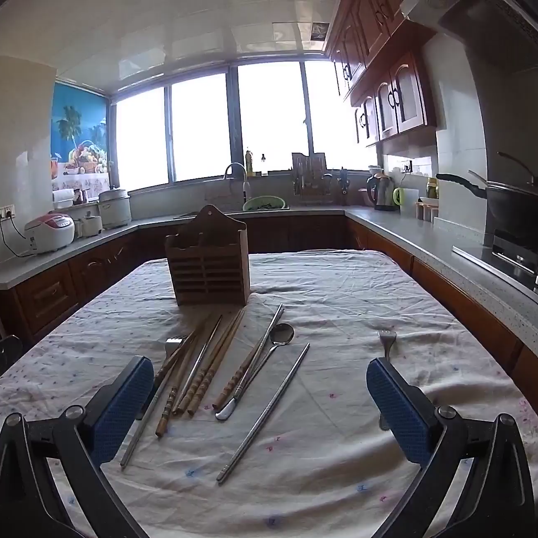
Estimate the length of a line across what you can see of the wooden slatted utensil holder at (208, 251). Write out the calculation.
True size ≈ 19.2 cm
Edge pixels: (204, 206), (209, 303)
Apparent size = √((209 − 204)² + (303 − 206)²) = 97 px
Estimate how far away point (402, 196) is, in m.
1.228
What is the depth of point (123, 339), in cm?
37.6
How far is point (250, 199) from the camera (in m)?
1.947
